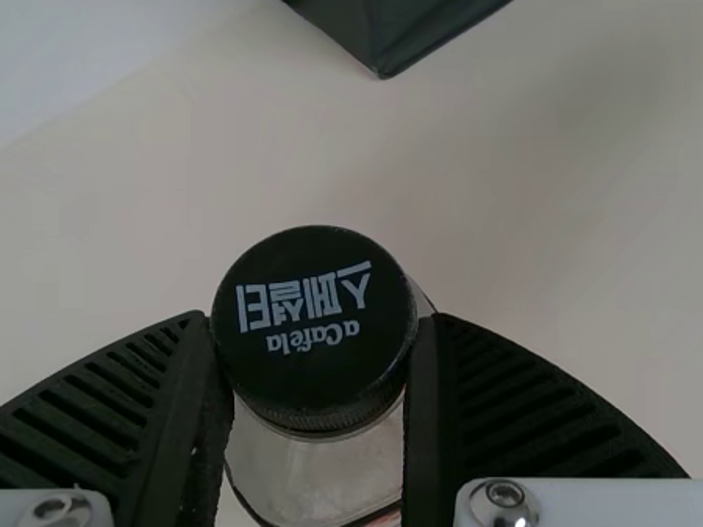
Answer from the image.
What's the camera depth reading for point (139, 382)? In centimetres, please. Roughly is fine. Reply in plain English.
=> 10 centimeters, roughly.
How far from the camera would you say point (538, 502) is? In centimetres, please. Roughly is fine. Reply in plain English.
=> Around 7 centimeters.
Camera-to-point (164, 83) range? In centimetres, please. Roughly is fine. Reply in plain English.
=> It's roughly 45 centimeters from the lens.
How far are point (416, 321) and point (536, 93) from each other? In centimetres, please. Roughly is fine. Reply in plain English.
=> Roughly 34 centimeters in a straight line.
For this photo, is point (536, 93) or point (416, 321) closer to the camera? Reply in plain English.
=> Looks like point (416, 321).
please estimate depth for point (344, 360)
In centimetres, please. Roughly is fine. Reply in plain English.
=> It's roughly 11 centimeters from the lens.
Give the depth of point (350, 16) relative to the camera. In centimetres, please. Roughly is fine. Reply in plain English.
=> Point (350, 16) sits about 42 centimeters away.
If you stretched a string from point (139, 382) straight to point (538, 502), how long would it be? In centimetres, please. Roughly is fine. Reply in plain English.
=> It's about 7 centimeters.
